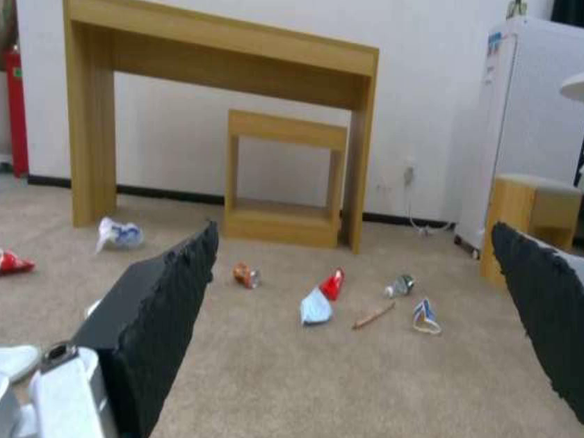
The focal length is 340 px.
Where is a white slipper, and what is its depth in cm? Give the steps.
Location: (17, 360)
Edge pixels: (18, 346), (18, 380)
Size in the image = 380 − 346 = 34 px
Real size ≈ 7.3 cm
Distance = focal length × real size ÷ size in the image = 340 × 7.3 ÷ 34 = 73.0 cm
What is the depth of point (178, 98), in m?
2.079
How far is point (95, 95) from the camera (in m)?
1.593
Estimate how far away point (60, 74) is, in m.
1.936
